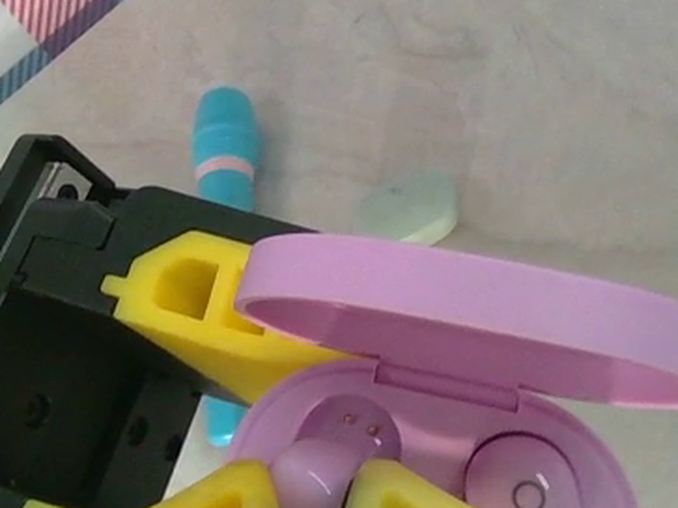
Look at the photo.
Tell me if the small teal cylinder at (x=219, y=146) is nearer to the camera than 100 cm. Answer: yes
Measure the small teal cylinder at (x=219, y=146) to the purple earbud at (x=312, y=488), straight line. Answer: about 39.5 cm
From where the camera is, is the purple earbud at (x=312, y=488) the more distant one compared to the pale mint case at (x=411, y=208)? Answer: no
How far into the scene is pixel (x=626, y=185), counting from the camera? Answer: about 40.8 cm
Given pixel (x=47, y=68) and pixel (x=277, y=239), return the one closer to the camera. Answer: pixel (x=277, y=239)
